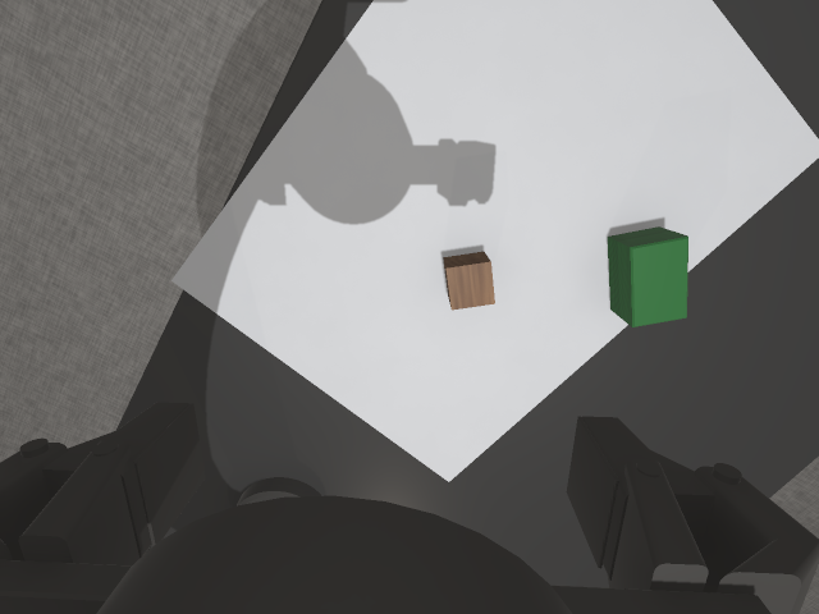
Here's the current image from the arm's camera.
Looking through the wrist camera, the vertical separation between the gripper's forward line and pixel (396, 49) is 14.3 cm up.
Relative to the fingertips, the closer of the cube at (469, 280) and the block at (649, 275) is the cube.
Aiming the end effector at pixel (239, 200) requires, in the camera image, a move up.
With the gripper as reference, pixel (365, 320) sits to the left.
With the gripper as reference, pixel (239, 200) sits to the left.
